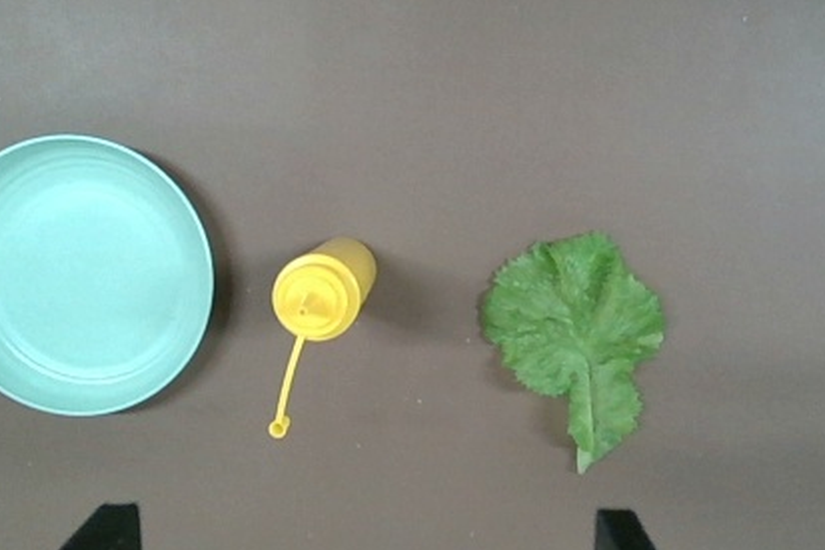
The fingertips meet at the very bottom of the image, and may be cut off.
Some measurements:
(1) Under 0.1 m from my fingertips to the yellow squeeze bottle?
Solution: No
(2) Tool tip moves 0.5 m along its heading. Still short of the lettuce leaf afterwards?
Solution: No
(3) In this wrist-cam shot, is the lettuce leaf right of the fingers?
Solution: Yes
